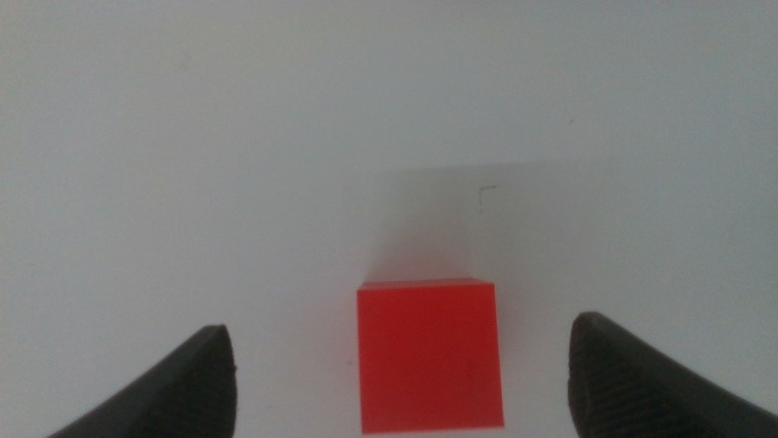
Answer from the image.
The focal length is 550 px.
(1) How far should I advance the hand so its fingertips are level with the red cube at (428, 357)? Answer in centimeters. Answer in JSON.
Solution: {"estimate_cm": 6}
